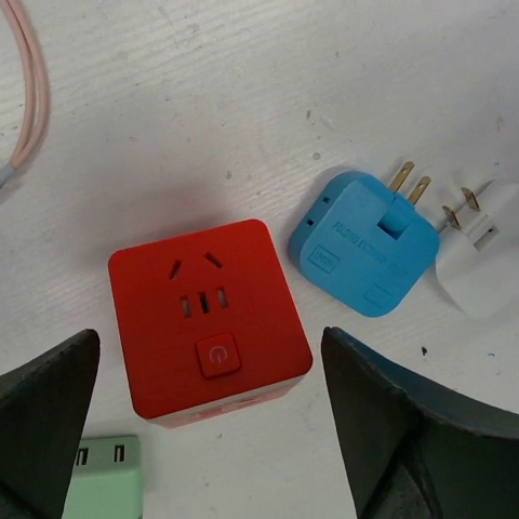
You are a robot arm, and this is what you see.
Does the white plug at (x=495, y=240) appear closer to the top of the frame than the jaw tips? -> Yes.
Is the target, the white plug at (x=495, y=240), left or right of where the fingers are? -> Should be right.
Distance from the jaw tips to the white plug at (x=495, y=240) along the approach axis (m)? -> 0.077 metres in the pointing direction.
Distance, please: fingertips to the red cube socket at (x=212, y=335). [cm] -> About 0.8 centimetres.
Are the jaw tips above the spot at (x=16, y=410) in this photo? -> Yes.
